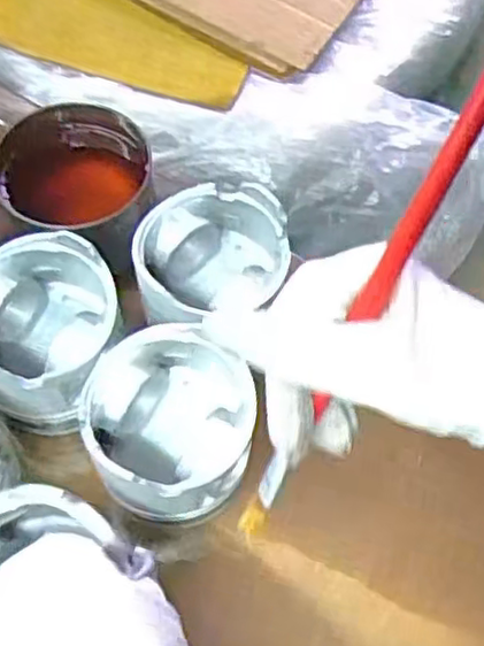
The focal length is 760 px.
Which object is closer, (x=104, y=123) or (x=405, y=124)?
(x=104, y=123)

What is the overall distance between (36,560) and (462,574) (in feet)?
0.792

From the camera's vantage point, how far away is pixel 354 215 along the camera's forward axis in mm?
1355

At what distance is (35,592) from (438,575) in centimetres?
23.1

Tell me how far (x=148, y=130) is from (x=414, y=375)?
117.1cm

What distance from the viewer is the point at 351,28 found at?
1.478 metres

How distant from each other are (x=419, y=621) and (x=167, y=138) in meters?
1.084

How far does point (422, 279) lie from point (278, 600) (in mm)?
229

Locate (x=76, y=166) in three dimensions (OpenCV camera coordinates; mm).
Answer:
(-114, -109, 529)

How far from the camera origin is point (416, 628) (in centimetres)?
42.5

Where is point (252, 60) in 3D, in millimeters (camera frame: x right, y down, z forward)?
(20, -491, 1419)

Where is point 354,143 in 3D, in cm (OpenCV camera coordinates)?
(19.8, -31.6, 132.9)

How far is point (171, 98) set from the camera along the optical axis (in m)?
1.389

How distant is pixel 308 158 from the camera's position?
1327mm

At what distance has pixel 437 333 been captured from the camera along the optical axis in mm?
282

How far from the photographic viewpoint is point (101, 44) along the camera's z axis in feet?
4.708

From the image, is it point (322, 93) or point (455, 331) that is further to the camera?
point (322, 93)

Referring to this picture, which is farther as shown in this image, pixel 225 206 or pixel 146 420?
pixel 225 206

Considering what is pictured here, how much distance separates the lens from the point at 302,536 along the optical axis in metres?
0.446

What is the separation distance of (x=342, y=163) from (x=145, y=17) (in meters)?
0.478

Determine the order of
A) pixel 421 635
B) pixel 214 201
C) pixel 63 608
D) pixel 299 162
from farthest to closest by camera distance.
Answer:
pixel 299 162 → pixel 214 201 → pixel 421 635 → pixel 63 608

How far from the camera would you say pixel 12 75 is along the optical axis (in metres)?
1.428

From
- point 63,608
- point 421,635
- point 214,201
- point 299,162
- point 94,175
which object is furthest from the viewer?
point 299,162
